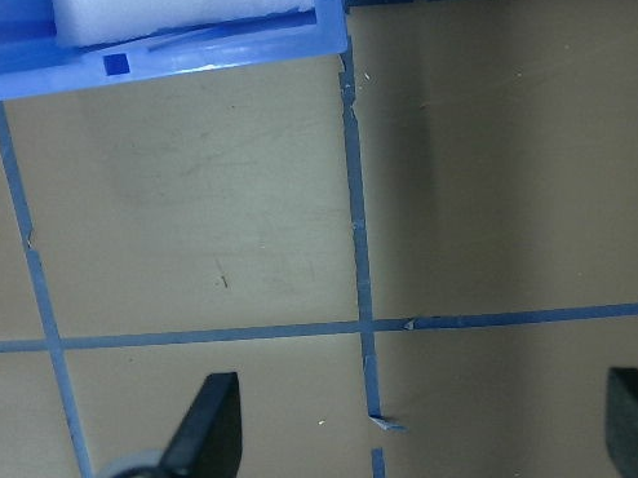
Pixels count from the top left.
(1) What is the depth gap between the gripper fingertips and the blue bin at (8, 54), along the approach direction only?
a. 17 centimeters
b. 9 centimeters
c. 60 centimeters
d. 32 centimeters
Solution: a
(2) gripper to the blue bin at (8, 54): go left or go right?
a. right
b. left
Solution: b
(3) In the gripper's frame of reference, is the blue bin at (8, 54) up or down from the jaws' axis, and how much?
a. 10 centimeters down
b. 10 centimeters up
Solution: b
